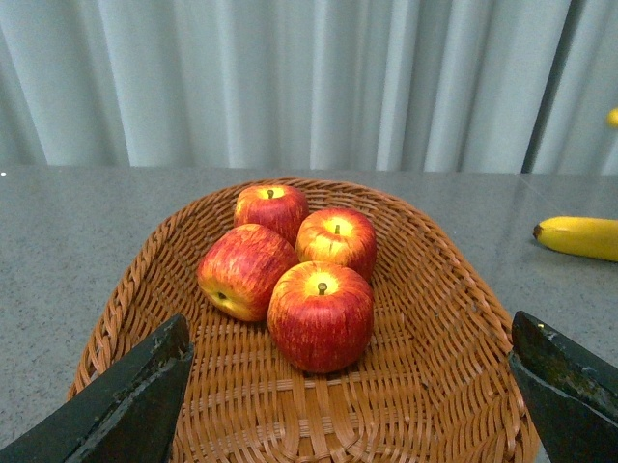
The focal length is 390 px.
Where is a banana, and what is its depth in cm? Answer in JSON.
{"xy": [589, 236], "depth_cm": 39.3}
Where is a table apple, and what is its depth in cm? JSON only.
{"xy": [241, 267], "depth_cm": 26.4}
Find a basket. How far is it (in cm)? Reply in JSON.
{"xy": [430, 394], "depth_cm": 23.9}
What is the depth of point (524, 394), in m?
0.092
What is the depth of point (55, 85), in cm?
58.2
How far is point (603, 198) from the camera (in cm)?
55.7
